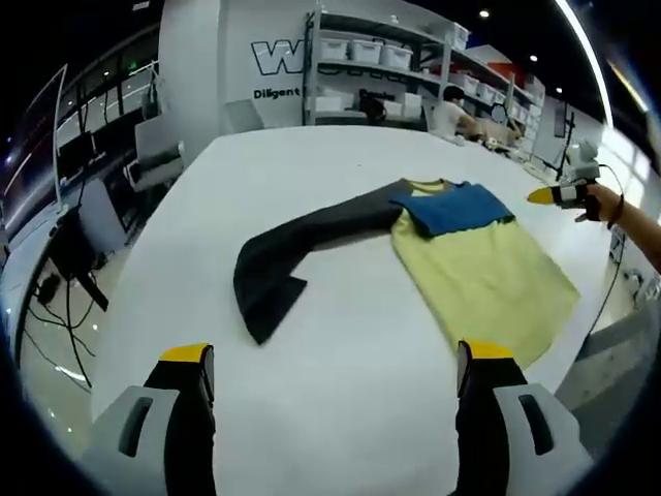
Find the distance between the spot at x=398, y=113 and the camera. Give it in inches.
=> 80.8in.
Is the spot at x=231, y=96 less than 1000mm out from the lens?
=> Nope.
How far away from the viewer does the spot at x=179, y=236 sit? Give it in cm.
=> 28.7cm.
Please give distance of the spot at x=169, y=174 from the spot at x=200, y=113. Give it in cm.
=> 82.7cm.
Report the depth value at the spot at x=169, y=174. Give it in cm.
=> 131.5cm.
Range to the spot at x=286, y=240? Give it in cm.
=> 26.1cm.
